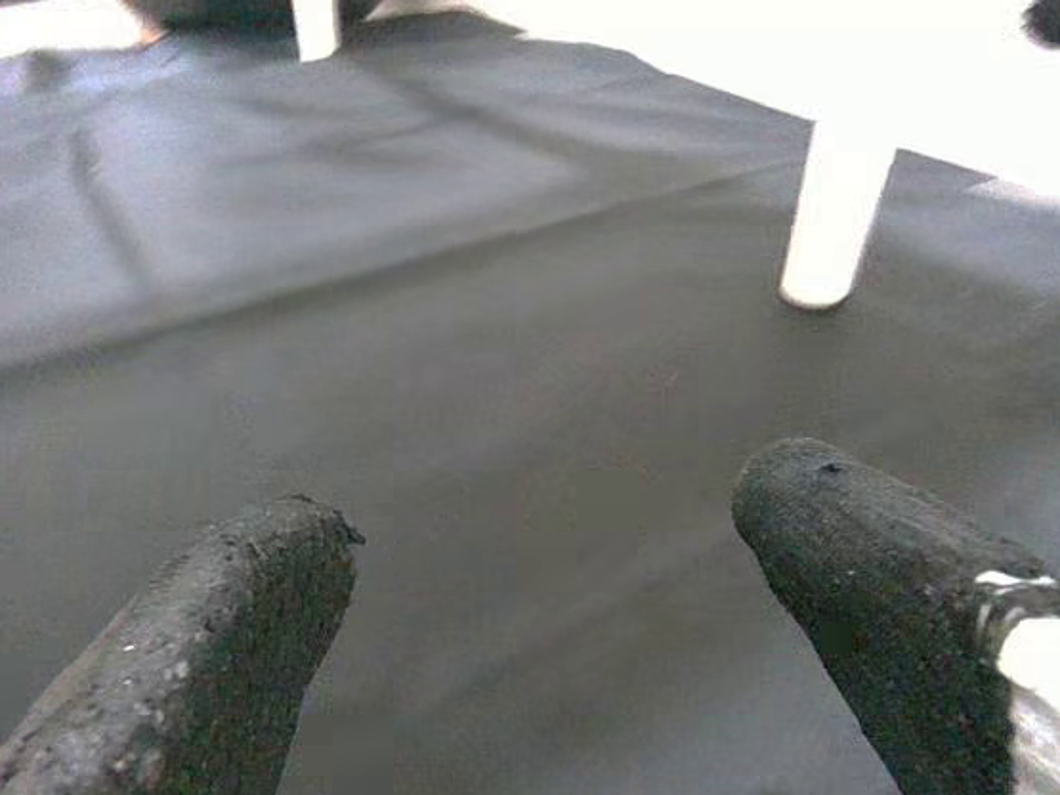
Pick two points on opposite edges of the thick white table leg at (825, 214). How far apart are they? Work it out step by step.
Physical size ~ 2.9 cm
Opposite edges: (798, 208), (870, 224)
Size in the image = sqrt((870 - 798)**2 + (224 - 208)**2) = 74 px
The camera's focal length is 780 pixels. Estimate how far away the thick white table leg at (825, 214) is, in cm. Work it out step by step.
Depth = focal length * physical size / size in the image = 780 * 2.9 / 74 = 30.6 cm
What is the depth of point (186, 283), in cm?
34.0
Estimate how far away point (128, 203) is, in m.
0.41
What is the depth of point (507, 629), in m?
0.20
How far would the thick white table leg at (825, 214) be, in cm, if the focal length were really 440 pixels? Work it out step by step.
Depth = focal length * physical size / size in the image = 440 * 2.9 / 74 = 17.2 cm
